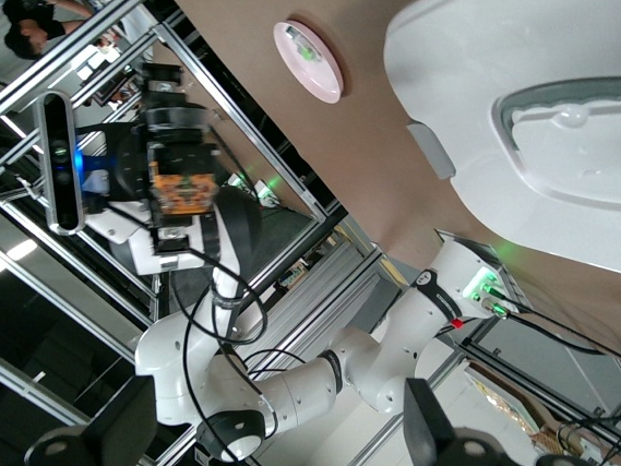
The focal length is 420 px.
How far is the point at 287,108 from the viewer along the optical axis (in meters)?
1.202

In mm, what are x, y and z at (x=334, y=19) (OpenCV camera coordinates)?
(38, -339, 666)

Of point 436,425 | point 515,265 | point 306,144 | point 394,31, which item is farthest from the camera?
point 306,144

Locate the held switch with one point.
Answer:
(181,184)

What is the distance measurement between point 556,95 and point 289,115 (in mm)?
1062

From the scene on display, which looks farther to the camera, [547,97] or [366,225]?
[366,225]

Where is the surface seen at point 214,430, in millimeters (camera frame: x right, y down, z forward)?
(-151, 310, 659)

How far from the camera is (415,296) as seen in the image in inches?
36.12

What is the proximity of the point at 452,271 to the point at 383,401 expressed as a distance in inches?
12.10

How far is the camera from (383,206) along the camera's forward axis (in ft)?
3.947

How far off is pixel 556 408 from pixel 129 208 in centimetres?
157.9

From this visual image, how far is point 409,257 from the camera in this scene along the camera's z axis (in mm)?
1373

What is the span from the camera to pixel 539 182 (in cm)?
30.8

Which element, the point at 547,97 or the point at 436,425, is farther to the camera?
the point at 547,97

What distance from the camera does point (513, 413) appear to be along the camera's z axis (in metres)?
1.676

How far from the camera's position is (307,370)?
0.865 metres

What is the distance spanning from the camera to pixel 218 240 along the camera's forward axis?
44.2 cm

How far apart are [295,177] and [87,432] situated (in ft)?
7.084
